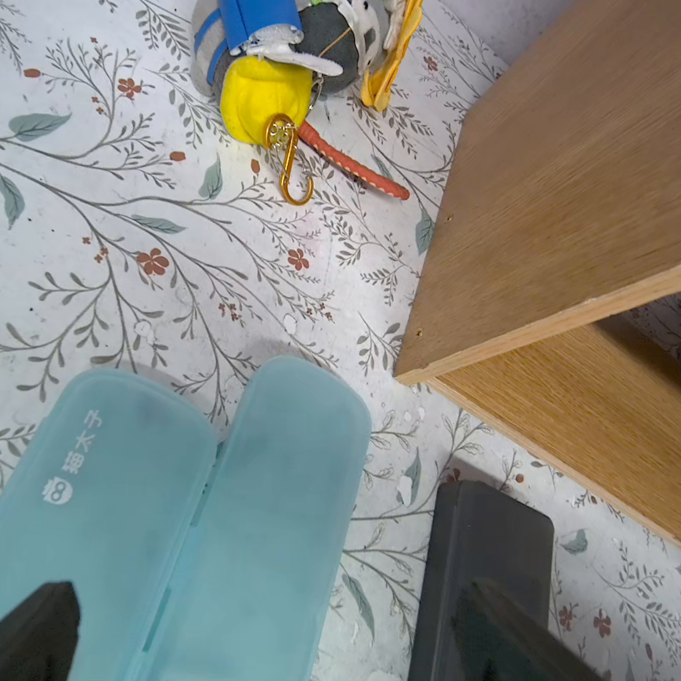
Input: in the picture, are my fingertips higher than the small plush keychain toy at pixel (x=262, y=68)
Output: no
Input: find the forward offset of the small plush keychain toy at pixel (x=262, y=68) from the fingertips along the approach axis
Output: 8 inches
